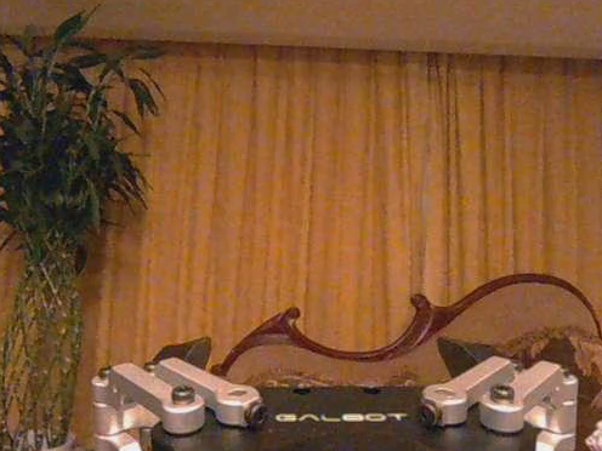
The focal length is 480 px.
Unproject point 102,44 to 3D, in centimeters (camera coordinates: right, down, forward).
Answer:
(-112.1, -102.5, 270.0)

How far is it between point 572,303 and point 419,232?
842 mm

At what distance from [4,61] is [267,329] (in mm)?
1561

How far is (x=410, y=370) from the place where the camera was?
1927 millimetres

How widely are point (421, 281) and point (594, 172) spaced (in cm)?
118.7

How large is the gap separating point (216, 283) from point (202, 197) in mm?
485

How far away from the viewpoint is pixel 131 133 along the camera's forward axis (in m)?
2.648

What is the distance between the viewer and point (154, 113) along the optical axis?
2.254 meters

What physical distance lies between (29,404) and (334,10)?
7.178 ft

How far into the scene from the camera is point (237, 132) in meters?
2.701

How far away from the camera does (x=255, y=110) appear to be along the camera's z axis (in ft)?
8.912

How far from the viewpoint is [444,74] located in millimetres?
2761

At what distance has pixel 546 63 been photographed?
2.797 metres

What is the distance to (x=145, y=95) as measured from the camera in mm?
2235

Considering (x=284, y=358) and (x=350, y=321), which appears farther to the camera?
(x=350, y=321)

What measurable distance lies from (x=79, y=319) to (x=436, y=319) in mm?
1546

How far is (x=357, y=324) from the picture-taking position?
2633mm

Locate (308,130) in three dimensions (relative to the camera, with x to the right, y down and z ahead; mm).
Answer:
(44, -538, 2709)

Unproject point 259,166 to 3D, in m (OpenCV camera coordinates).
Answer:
(-0.235, -0.329, 2.681)

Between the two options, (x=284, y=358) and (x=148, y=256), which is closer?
(x=284, y=358)

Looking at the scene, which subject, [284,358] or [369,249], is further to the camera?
[369,249]
